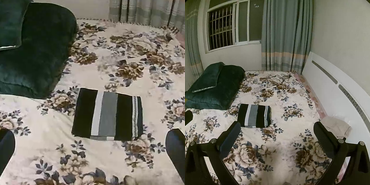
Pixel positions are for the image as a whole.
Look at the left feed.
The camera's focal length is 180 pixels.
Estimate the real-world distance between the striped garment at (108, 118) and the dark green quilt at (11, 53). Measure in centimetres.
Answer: 59.4 cm
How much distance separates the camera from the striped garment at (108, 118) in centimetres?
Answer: 76.5 cm
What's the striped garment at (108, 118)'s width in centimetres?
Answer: 30.2 cm
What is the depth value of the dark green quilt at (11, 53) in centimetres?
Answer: 88.7 cm
